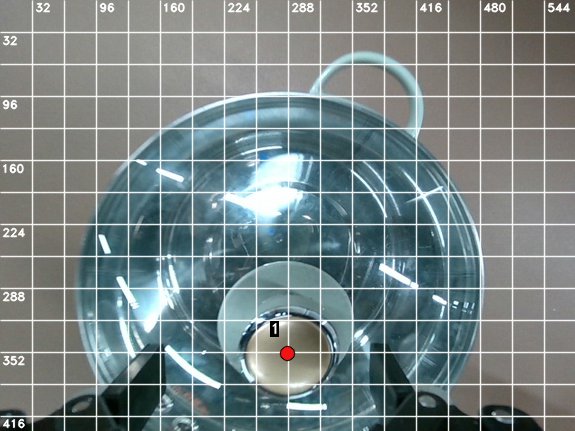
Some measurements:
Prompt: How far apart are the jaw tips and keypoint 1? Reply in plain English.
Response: Distance from the claw tips to keypoint 1 is estimated at 1.8cm.

